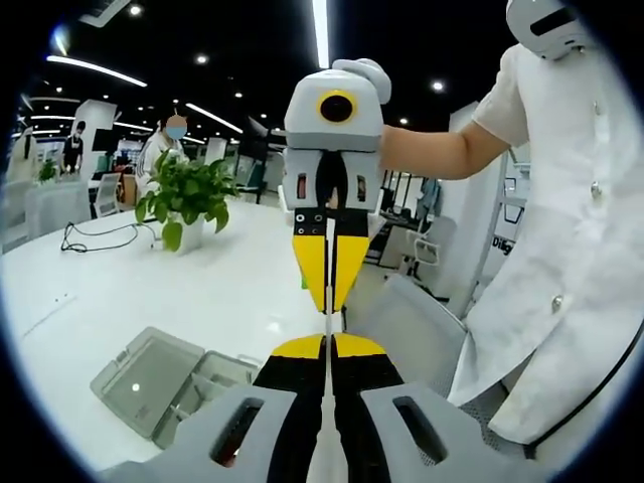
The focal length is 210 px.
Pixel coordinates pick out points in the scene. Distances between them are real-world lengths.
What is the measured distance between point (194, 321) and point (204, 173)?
426 mm

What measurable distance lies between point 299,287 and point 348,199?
0.440 metres

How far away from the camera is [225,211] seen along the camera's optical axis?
0.614m

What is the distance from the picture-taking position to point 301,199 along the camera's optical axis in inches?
5.77

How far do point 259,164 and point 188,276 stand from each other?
1.724 m

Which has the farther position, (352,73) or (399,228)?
(399,228)

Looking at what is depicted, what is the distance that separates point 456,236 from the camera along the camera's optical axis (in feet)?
6.787

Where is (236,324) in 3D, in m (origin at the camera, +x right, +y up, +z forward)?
(-0.167, -0.157, 0.348)

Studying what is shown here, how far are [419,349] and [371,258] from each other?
2949 millimetres

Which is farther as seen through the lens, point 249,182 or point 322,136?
point 249,182

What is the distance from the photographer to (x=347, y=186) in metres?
0.154

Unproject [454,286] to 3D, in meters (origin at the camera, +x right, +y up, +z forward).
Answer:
(1.371, -0.496, 1.946)

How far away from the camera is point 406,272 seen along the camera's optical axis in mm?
2748

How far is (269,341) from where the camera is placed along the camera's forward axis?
330 millimetres

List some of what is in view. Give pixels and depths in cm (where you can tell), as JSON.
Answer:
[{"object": "box", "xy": [182, 377], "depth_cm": 17.6}, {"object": "white coat", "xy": [562, 253]}]

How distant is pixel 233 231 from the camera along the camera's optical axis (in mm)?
885

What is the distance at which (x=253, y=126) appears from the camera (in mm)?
1658

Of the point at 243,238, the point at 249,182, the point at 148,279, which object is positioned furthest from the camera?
the point at 249,182
